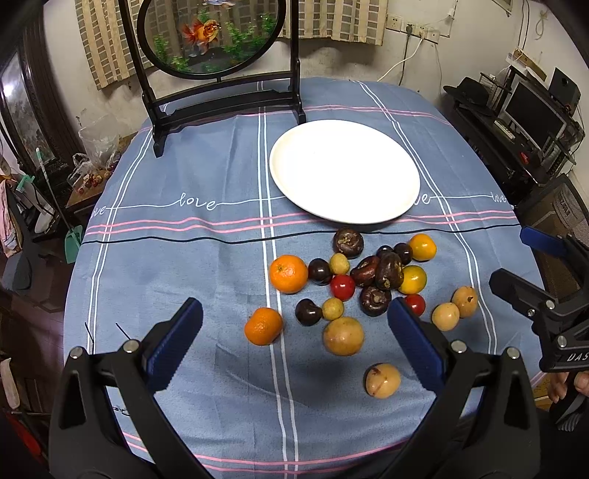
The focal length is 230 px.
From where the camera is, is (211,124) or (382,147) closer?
(382,147)

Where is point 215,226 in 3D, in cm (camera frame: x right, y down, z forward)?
(-11.8, -1.1, 32.8)

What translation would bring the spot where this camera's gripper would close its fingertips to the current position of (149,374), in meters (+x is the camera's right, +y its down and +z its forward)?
(-0.050, 0.014, -0.076)

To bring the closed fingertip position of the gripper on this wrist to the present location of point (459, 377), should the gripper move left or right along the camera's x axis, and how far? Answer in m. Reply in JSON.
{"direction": "right", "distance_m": 0.053}

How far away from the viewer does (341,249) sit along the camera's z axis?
0.959 ft

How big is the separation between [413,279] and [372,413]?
172mm

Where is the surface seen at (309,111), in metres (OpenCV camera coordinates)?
(0.037, -0.299, 0.493)

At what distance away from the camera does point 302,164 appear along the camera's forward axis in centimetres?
38.9

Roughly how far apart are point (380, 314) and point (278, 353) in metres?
0.13

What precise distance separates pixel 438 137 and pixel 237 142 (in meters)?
0.47

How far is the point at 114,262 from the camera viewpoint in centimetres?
28.6

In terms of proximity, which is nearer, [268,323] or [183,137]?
[268,323]

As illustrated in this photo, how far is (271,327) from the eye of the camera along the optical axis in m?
0.22

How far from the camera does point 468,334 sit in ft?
0.74

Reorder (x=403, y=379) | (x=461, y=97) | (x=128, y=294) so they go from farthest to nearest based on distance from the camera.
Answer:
(x=461, y=97) > (x=128, y=294) > (x=403, y=379)

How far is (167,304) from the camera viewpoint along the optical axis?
0.26 meters

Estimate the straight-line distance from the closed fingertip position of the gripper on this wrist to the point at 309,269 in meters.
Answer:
0.14

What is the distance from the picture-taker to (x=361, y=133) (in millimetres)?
414

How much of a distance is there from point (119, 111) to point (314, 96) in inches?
46.81

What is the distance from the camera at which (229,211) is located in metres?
0.34

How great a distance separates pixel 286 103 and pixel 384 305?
47.6 centimetres

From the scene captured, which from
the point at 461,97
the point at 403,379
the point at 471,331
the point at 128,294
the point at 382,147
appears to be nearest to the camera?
the point at 403,379

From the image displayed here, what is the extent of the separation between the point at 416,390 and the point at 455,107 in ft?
4.60

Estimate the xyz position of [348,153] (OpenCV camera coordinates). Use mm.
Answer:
(104, -155, 406)

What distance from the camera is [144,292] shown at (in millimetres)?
265

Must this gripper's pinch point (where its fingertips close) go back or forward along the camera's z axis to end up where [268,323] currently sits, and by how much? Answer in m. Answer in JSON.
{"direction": "forward", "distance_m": 0.093}

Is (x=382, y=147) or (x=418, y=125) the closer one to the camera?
(x=382, y=147)
